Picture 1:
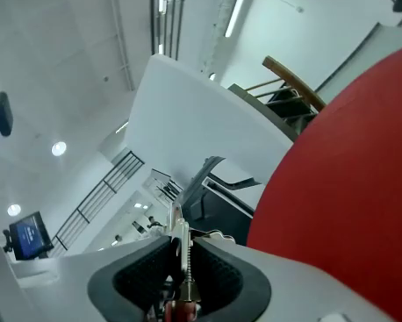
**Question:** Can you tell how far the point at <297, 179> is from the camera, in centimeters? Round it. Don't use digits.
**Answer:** fifty-four centimetres

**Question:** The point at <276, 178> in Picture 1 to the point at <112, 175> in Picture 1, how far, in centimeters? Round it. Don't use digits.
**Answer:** five hundred thirty centimetres

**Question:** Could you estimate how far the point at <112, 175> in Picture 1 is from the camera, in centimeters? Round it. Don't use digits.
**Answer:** four hundred thirty-nine centimetres

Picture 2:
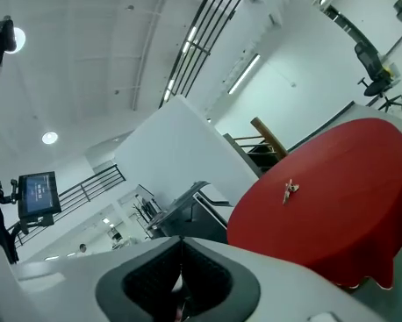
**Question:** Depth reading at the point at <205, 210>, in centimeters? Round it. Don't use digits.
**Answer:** one hundred thirteen centimetres

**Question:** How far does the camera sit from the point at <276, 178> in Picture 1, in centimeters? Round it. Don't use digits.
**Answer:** seventy-one centimetres

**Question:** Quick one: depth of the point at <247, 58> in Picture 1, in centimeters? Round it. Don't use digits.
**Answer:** two hundred ninety centimetres

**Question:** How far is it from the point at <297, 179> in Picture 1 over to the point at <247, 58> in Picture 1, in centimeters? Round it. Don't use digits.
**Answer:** three hundred sixty-four centimetres

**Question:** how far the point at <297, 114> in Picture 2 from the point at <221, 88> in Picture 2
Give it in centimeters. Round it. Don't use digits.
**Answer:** two hundred seven centimetres

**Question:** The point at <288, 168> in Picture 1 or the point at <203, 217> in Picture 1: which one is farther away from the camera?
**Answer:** the point at <203, 217> in Picture 1

